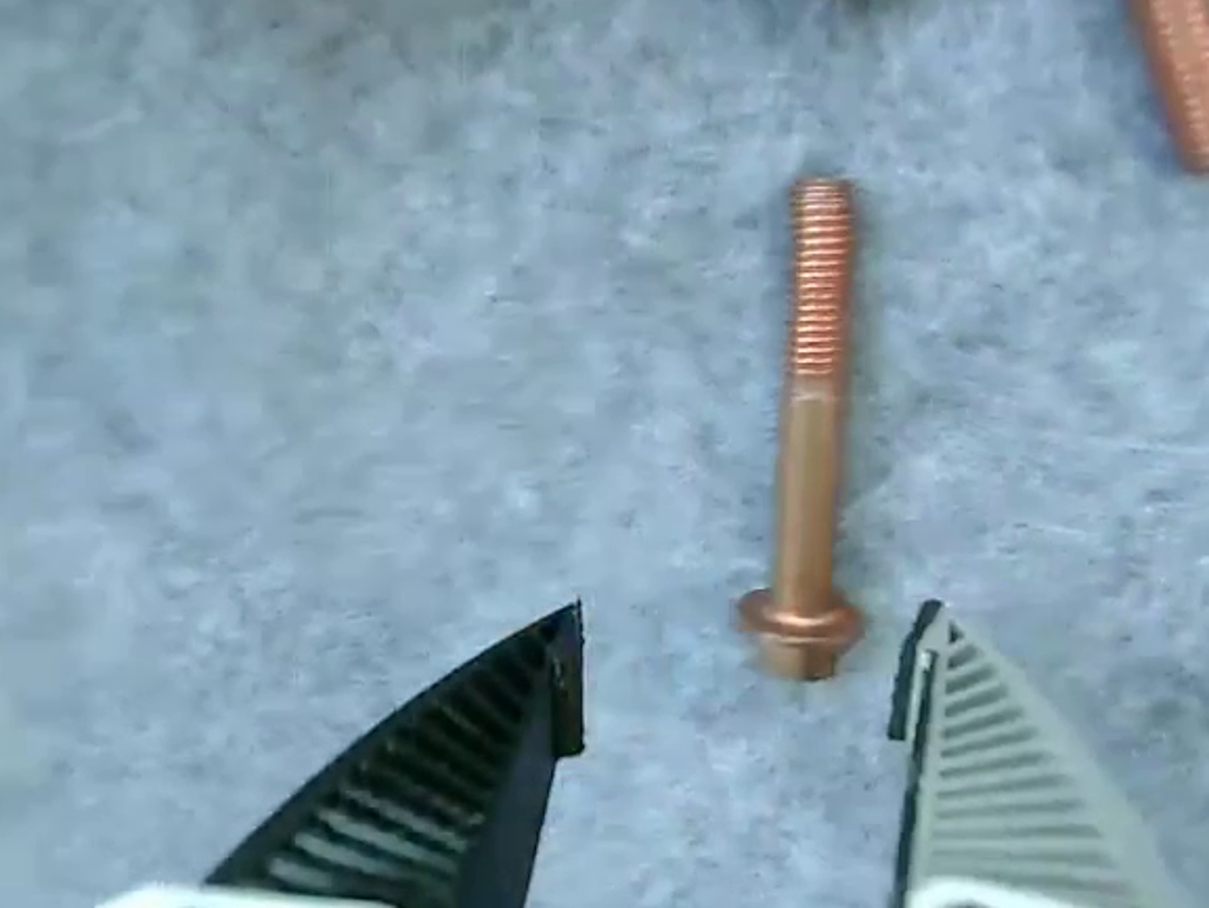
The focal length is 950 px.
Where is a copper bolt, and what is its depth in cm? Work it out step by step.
Pixel: (807, 403)
Edge pixels: (801, 181), (801, 678)
Apparent span = 678 - 181 = 497 px
Real span ≈ 7.5 cm
Depth = focal length * real span / apparent span = 950 * 7.5 / 497 = 14.3 cm
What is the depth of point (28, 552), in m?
0.178
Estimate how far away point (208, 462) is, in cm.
16.1
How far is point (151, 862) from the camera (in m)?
0.200
